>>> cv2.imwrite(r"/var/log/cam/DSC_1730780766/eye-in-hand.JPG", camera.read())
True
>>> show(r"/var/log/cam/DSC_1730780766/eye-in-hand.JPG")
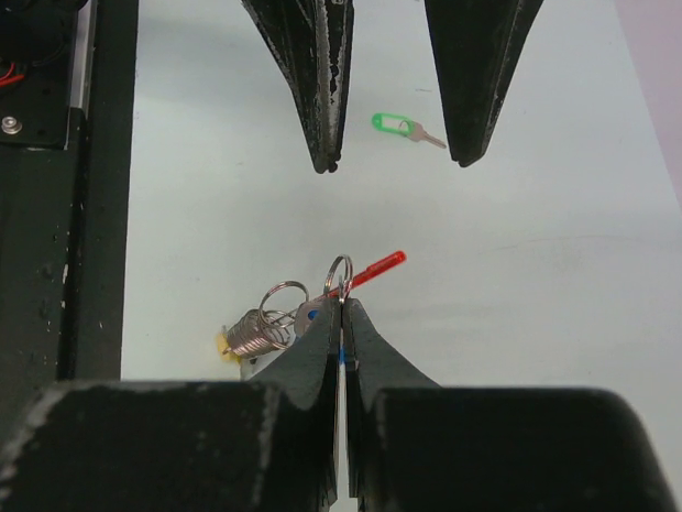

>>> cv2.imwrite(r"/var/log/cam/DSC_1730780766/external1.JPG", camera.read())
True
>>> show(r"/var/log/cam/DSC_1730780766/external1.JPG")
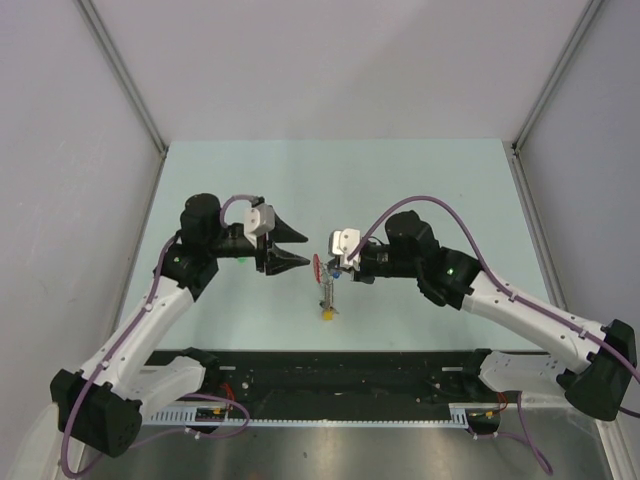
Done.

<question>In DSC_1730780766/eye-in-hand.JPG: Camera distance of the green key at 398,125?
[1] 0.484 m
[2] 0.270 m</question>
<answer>1</answer>
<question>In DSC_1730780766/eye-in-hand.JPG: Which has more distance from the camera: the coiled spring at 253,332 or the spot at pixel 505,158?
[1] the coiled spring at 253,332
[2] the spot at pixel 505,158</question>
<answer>2</answer>
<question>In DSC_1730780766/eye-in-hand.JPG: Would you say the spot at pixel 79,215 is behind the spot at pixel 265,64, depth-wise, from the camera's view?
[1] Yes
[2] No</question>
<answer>2</answer>
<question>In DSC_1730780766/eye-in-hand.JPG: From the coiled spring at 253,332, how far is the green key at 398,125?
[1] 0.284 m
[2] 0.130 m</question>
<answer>1</answer>
